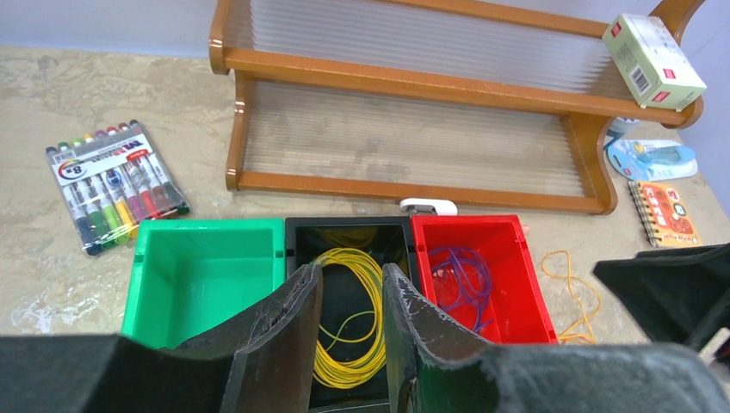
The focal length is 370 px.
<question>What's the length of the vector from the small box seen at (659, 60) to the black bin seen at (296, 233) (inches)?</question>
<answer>About 16.0 inches apart.</answer>
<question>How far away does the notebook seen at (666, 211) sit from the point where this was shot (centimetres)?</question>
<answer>It's roughly 52.9 centimetres from the lens.</answer>
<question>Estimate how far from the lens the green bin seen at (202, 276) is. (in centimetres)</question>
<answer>Close to 37.6 centimetres.</answer>
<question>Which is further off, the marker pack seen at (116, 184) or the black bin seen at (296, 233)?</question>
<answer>The marker pack is farther.</answer>
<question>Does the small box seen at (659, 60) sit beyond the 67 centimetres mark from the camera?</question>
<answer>No.</answer>
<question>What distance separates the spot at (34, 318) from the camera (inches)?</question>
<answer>Roughly 13.1 inches from the viewpoint.</answer>
